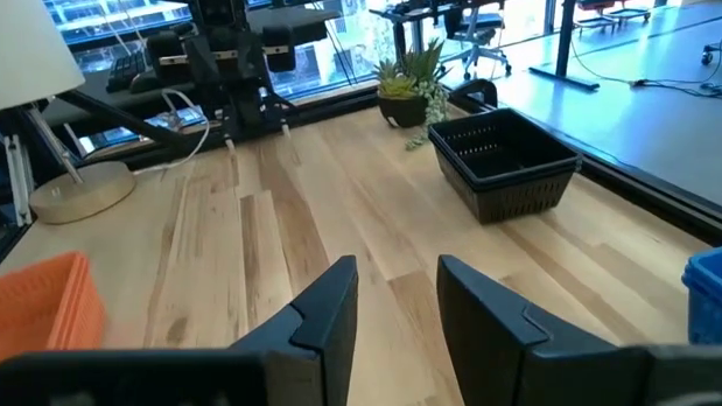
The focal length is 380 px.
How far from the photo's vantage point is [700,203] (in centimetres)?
36.1

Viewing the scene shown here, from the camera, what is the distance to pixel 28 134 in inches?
24.34

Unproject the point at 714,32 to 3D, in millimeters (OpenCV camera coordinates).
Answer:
(3468, -1677, 3685)

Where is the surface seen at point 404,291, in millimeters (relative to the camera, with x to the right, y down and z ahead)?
(40, 82, 352)

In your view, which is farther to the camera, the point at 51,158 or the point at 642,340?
the point at 51,158

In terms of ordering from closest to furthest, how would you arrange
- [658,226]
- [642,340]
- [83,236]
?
1. [642,340]
2. [658,226]
3. [83,236]

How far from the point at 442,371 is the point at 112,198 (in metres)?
0.57

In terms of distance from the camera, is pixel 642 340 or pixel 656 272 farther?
pixel 656 272

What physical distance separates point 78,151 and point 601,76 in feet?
12.24

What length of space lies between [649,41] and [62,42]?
4.90m

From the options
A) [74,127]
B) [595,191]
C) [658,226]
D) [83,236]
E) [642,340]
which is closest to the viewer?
[642,340]

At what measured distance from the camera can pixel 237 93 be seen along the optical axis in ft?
2.29

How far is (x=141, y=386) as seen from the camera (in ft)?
0.11

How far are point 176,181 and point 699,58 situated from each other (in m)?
4.27

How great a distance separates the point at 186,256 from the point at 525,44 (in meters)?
4.66

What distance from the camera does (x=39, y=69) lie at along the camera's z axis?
49.3 cm

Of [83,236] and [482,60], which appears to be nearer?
[83,236]

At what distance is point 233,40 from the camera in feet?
1.67

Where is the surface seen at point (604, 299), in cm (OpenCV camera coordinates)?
(20.3, 8.0, 31.1)

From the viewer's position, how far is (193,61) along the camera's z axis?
0.50 m

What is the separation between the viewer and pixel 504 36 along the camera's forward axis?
421.0 cm

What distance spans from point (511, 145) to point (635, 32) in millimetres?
4912

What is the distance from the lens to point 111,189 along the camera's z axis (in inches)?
23.40
